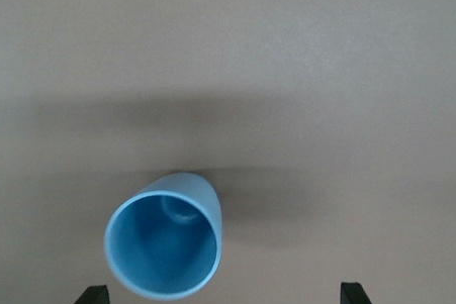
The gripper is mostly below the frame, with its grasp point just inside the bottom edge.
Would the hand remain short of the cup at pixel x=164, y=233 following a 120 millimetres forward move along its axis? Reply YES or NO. YES
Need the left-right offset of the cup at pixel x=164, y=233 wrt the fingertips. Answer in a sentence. The lateral move that lines the hand up with the cup at pixel x=164, y=233 is 64 millimetres to the left.
